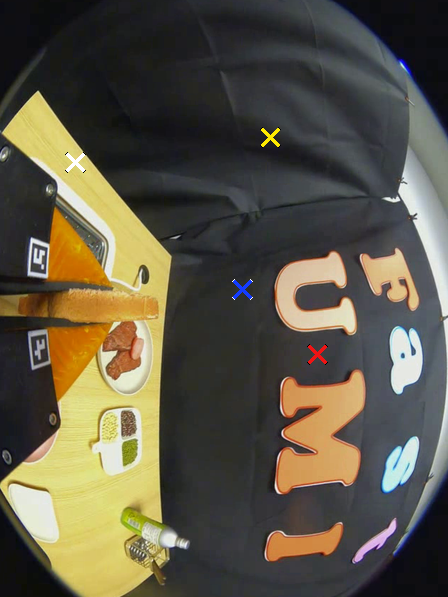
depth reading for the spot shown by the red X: 68.5 centimetres
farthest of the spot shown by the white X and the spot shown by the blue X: the spot shown by the blue X
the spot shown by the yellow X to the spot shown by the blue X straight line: 58.7 centimetres
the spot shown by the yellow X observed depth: 67.2 centimetres
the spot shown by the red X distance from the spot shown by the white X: 90.7 centimetres
